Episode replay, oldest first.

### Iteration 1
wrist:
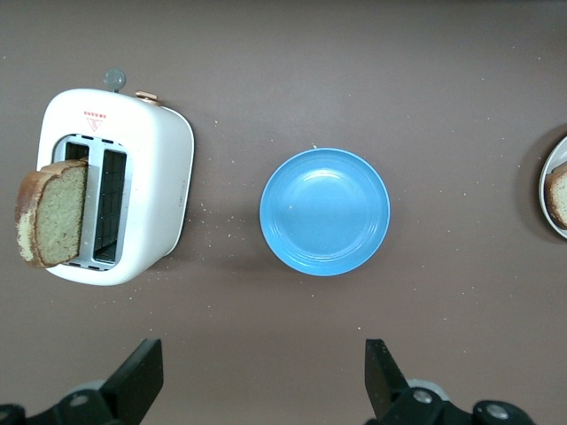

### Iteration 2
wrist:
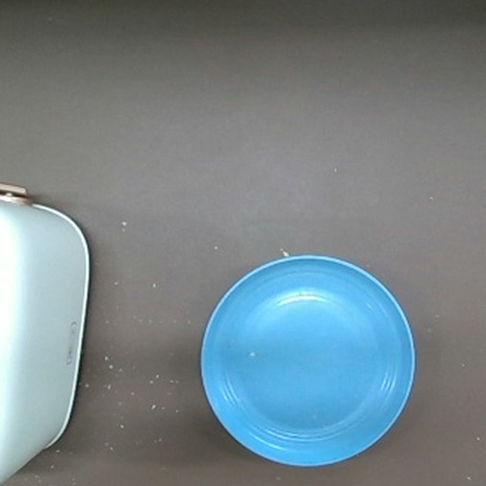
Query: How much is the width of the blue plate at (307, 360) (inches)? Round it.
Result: about 8 inches
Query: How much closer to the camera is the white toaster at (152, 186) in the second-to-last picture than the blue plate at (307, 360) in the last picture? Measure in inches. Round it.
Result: 7 inches
